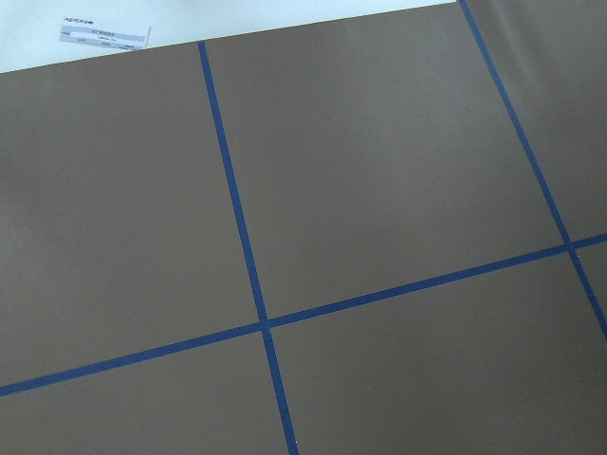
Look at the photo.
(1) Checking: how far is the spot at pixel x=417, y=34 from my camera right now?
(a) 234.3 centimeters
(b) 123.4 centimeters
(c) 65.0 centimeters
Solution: c
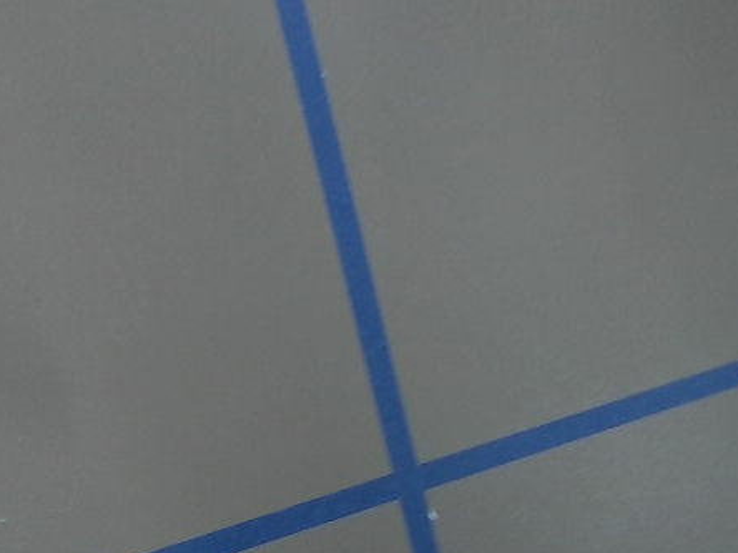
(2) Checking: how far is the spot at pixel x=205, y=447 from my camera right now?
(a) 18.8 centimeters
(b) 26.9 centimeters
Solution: b
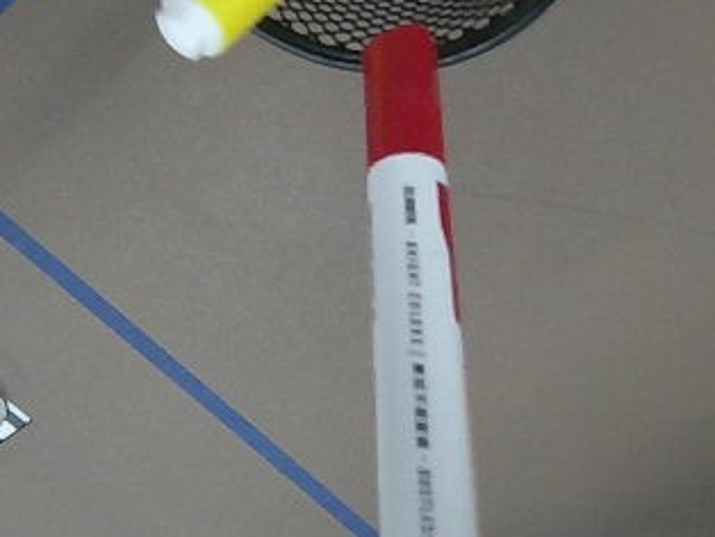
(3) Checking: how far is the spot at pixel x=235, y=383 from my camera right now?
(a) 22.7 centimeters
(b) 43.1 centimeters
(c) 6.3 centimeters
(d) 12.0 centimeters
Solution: b
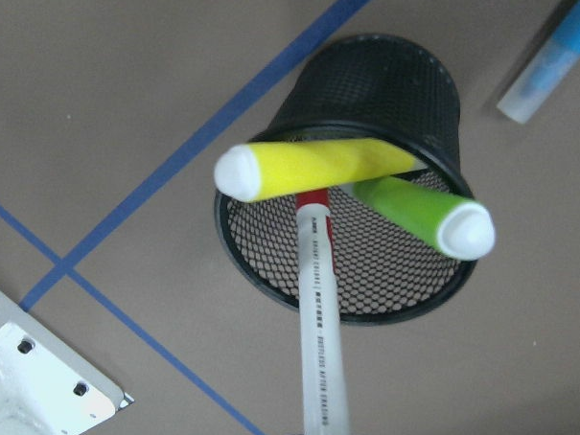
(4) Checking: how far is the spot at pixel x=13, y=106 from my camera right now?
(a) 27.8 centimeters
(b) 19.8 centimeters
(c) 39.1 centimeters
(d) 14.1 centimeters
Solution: a
